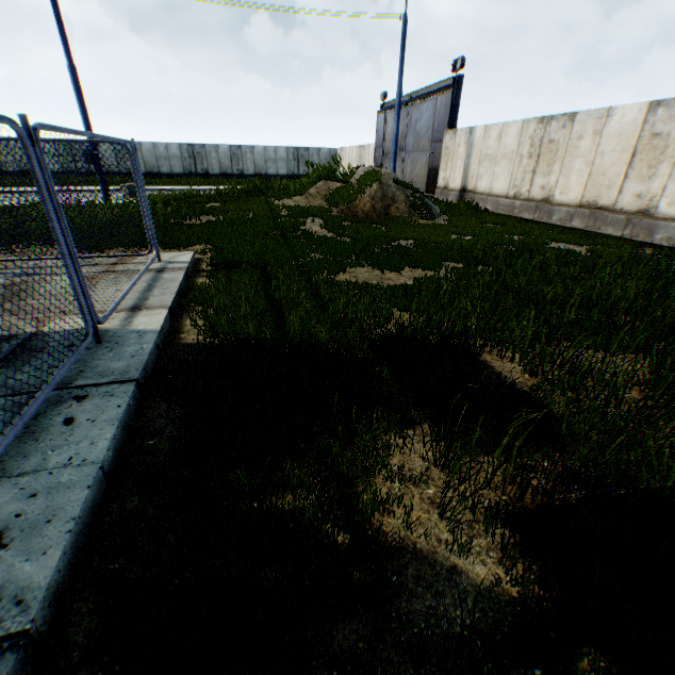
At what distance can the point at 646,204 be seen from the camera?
9.97m

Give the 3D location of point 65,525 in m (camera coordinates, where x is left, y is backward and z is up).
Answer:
(1.58, -1.98, -1.09)

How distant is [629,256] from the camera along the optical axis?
8.16m

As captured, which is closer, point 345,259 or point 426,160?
point 345,259

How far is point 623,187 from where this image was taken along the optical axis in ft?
34.5

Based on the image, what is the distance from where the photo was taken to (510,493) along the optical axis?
243cm

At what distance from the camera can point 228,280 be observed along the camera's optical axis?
19.8 ft

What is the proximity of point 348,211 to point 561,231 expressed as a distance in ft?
24.8

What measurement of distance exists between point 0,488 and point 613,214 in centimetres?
1480

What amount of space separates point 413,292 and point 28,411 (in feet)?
16.1

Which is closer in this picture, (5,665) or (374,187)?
(5,665)

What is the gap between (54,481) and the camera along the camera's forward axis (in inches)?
88.3

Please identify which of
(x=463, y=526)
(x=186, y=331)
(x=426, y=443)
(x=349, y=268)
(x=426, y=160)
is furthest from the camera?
(x=426, y=160)

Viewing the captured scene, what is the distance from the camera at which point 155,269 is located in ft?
21.6

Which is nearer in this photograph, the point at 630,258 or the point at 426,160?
the point at 630,258

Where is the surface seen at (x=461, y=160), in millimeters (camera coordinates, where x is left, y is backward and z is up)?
(-6506, -17890, 9317)

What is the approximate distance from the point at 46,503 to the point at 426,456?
8.48 ft

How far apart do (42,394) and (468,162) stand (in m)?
19.6

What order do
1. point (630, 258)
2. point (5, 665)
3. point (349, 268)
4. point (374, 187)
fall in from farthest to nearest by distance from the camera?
point (374, 187) → point (630, 258) → point (349, 268) → point (5, 665)

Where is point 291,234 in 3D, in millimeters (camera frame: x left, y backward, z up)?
(1183, -8659, 2611)

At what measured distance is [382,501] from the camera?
7.57ft

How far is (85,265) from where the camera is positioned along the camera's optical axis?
22.1 feet

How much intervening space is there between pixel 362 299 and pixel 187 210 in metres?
8.80
